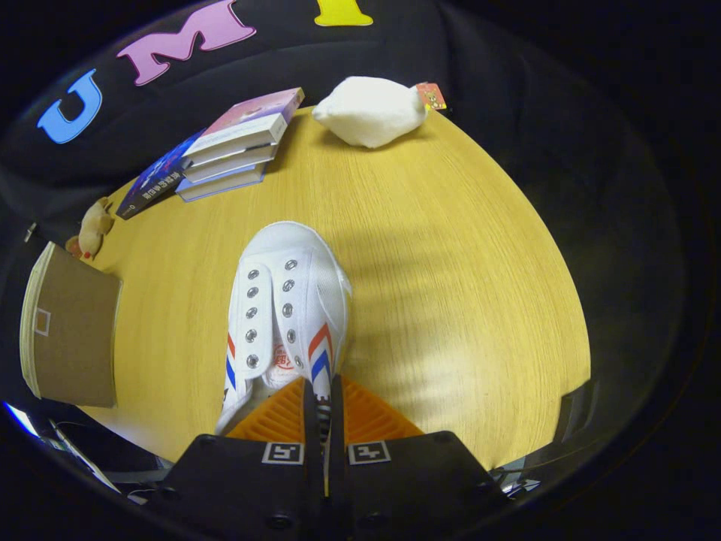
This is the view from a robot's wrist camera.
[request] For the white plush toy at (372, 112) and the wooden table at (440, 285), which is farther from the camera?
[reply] the white plush toy
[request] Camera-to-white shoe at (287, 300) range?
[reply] 0.142 m
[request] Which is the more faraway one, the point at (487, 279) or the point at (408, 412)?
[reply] the point at (487, 279)
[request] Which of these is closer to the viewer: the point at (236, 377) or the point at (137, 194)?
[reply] the point at (236, 377)
